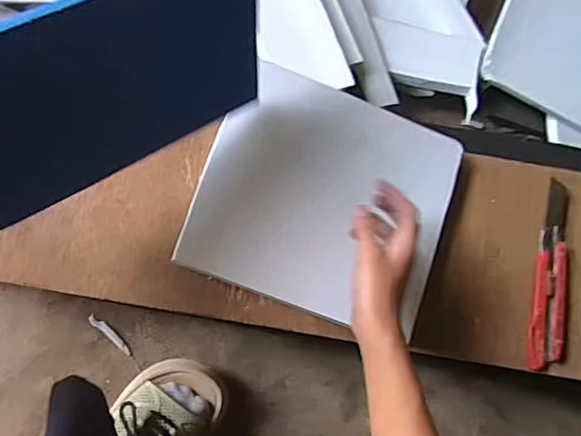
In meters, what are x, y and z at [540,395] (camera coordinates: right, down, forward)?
(0.274, 0.206, 0.616)

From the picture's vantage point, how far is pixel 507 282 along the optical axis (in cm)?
57.9

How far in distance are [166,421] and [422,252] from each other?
0.32m

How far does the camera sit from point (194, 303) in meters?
0.50

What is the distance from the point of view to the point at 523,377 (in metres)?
0.62

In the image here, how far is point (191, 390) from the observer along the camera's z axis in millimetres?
525

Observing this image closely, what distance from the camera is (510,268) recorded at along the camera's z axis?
0.58 m

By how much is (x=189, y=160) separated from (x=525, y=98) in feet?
1.38

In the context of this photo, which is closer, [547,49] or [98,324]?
[98,324]

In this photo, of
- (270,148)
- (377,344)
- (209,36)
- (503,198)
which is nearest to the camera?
(377,344)

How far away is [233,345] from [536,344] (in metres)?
0.31

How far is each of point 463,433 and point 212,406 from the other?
0.32m

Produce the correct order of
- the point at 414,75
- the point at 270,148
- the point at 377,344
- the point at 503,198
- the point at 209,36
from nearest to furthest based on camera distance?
the point at 377,344 < the point at 209,36 < the point at 270,148 < the point at 503,198 < the point at 414,75

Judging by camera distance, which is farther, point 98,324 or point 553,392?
point 553,392

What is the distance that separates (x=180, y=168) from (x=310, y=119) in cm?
14.3

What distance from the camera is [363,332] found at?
434 millimetres

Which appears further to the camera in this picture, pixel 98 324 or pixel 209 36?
pixel 98 324

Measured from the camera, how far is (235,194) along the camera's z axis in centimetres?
52.4

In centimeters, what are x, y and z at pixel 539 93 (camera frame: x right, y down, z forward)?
(28.3, -14.1, 69.3)

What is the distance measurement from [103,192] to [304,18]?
11.41 inches

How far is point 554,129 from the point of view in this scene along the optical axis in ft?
2.27

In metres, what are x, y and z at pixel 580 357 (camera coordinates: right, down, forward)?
(0.289, 0.149, 0.572)

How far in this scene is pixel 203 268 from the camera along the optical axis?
0.50m
